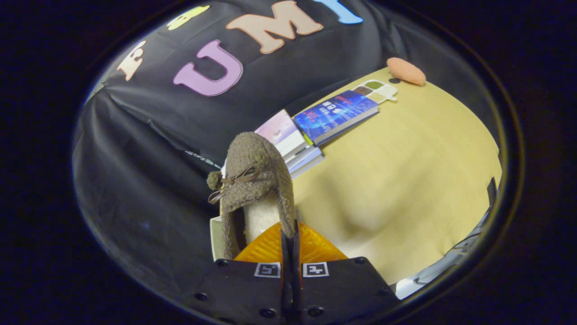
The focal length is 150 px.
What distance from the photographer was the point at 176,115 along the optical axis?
0.588m

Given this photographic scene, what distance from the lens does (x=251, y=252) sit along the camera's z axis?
0.282 ft

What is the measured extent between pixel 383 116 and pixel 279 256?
537 millimetres

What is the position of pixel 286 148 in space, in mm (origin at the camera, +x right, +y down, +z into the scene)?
(-17, -68, 438)

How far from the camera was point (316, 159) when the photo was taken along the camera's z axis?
46.4 cm

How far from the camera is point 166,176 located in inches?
22.65

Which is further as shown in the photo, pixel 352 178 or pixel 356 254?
pixel 352 178

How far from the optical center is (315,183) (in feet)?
1.457

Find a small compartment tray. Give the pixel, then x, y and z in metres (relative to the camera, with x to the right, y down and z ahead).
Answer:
(377, 89), at (0.362, -0.387, 0.469)

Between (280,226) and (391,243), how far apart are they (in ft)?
1.011

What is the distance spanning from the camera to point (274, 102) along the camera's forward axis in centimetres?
74.5

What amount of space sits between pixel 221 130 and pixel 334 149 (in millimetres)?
669

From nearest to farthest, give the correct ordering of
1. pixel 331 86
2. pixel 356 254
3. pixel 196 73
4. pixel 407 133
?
pixel 356 254, pixel 407 133, pixel 196 73, pixel 331 86

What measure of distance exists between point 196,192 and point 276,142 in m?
0.607

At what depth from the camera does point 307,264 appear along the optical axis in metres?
0.067

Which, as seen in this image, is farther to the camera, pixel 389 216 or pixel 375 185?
pixel 375 185

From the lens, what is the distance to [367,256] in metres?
0.264

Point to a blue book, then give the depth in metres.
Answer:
(335, 115), 0.461 metres

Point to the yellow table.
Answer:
(405, 180)

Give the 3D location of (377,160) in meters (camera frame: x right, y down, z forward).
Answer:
(0.240, -0.026, 0.367)

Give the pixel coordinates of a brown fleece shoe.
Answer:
(254, 175)
